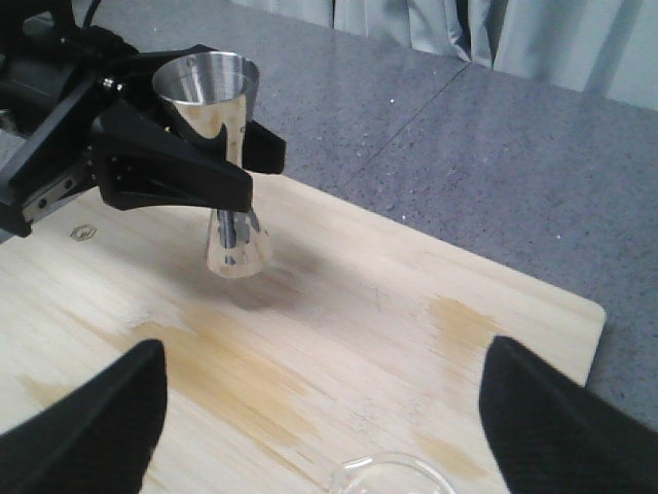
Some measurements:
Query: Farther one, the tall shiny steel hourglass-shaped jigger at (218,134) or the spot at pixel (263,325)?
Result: The spot at pixel (263,325) is more distant.
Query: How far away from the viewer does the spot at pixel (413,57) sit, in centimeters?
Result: 63.3 centimeters.
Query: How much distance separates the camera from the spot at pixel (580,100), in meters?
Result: Its depth is about 0.554 meters.
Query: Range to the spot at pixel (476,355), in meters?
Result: 0.293 meters.
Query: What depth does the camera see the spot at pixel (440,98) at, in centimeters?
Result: The depth is 55.6 centimeters.
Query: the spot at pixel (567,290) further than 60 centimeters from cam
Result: no
